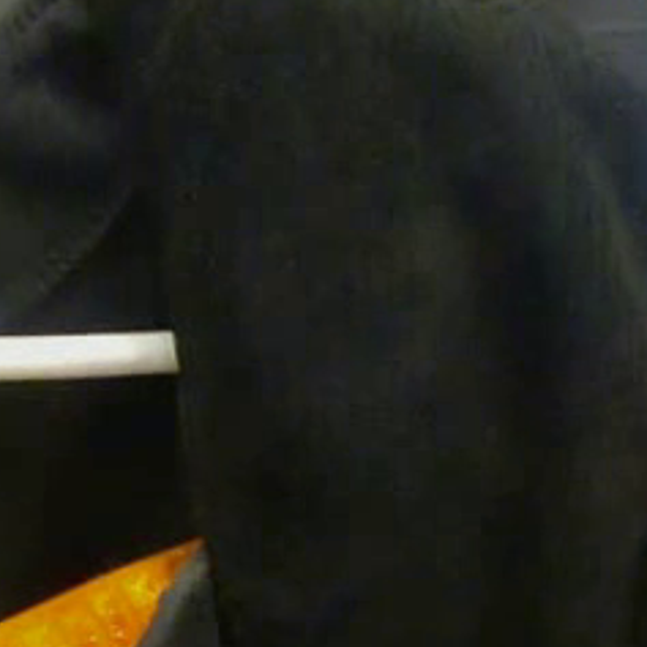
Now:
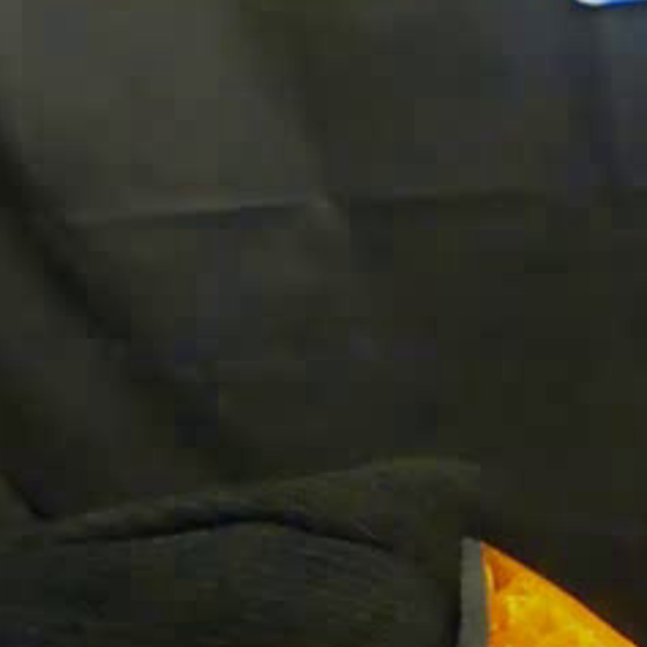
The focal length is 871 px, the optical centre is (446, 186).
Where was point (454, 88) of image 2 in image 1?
hidden
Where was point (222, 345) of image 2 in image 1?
hidden
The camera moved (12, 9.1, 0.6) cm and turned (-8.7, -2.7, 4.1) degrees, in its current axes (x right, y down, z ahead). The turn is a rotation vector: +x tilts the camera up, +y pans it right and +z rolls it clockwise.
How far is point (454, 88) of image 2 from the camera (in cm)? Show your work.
In image 1: hidden, so can't triangulate
Estimated depth ≈ 74.1 cm
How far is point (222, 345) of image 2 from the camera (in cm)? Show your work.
In image 1: hidden, so can't triangulate
Estimated depth ≈ 84.4 cm
